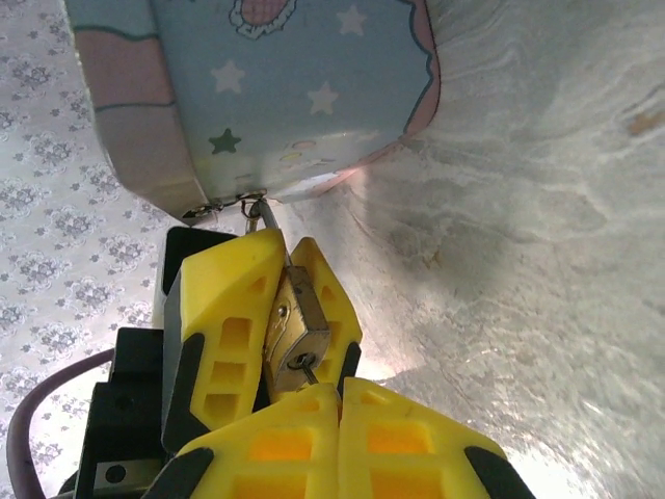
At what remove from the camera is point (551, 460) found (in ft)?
0.29

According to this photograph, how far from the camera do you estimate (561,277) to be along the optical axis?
7.3 cm

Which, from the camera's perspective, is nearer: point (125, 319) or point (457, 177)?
point (457, 177)

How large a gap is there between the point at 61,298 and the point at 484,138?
2.342 ft

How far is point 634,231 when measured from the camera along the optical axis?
0.06m

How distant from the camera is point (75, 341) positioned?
63.4 centimetres

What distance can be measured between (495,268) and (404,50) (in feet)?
0.17

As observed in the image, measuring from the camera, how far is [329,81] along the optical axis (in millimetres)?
88

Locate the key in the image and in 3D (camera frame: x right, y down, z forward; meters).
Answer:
(310, 370), at (-0.007, 0.032, 0.108)

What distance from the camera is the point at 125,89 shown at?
7.8cm

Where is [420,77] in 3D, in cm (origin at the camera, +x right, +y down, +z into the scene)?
(2.0, -4.0, 9.3)

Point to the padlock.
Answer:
(293, 331)

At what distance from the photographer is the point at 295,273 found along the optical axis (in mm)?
113

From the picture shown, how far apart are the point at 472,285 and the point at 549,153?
1.65 inches

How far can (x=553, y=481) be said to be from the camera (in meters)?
0.09

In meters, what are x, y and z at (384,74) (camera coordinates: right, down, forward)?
(0.011, -0.039, 0.091)

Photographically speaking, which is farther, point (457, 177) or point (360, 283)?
point (360, 283)

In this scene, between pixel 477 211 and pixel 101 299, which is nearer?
pixel 477 211

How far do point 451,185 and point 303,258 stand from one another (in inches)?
1.87
